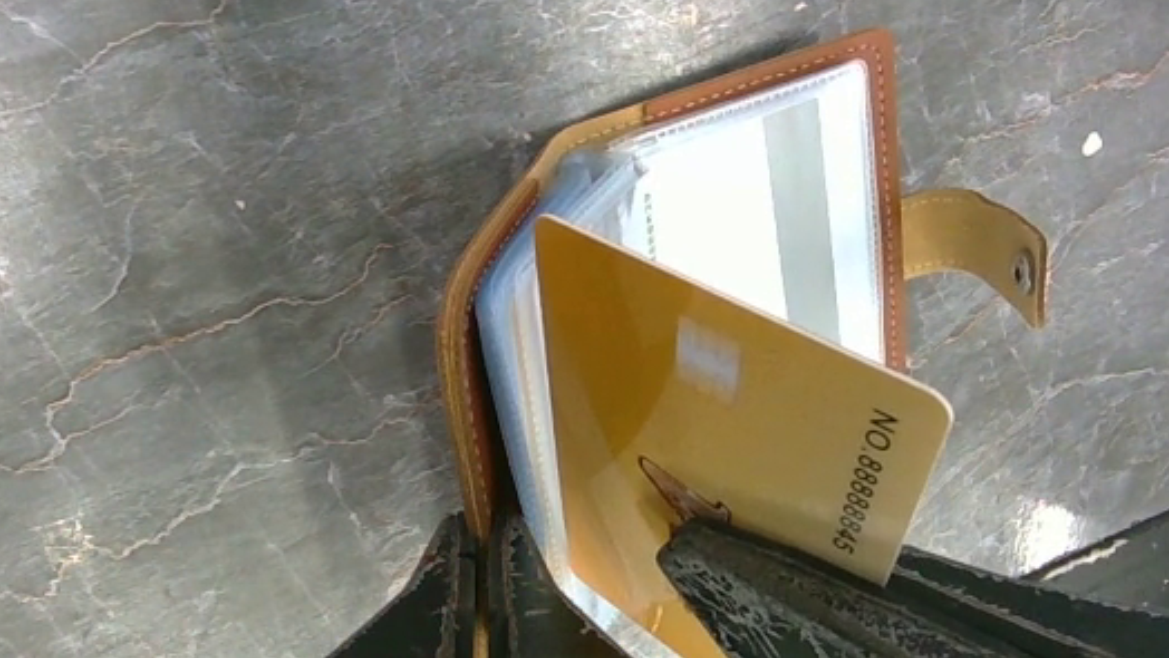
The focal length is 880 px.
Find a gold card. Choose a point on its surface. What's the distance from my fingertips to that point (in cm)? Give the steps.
Where the fingertips would meet: pixel (483, 539), depth ≈ 14.9 cm
Gold card: pixel (817, 442), depth ≈ 10.0 cm
Ahead = object depth − fingertip depth = 10.0 − 14.9 = -4.9 cm
Right of the fingertips ≈ 3.9 cm
Down from the fingertips ≈ -1.7 cm
Distance = √(ahead² + right² + down²) = √((-4.9)² + 3.9² + (-1.7)²) = 6.5 cm
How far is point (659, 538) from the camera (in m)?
0.132
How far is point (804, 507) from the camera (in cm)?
10.8
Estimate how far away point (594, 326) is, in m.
0.116
